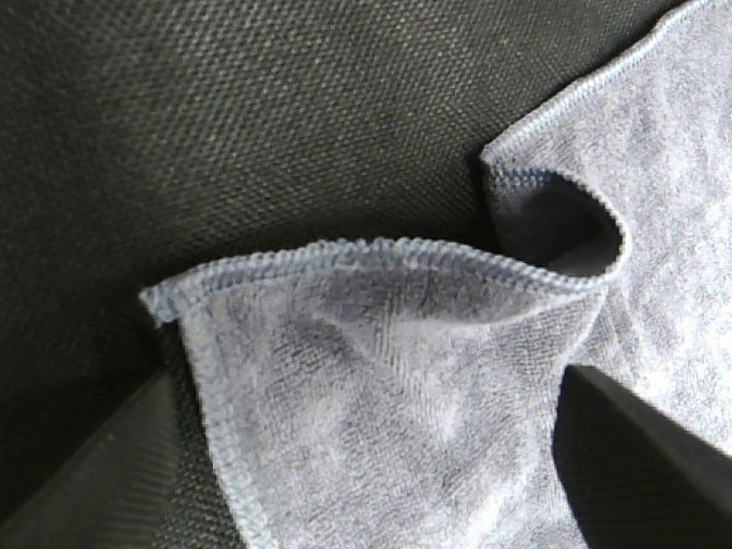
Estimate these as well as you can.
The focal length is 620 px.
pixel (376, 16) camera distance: 13.8 cm
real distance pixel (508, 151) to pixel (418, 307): 5.1 cm
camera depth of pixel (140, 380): 10.9 cm
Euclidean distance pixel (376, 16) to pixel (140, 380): 9.1 cm
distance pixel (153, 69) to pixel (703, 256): 19.9 cm
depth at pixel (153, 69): 11.4 cm
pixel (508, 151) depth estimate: 16.6 cm
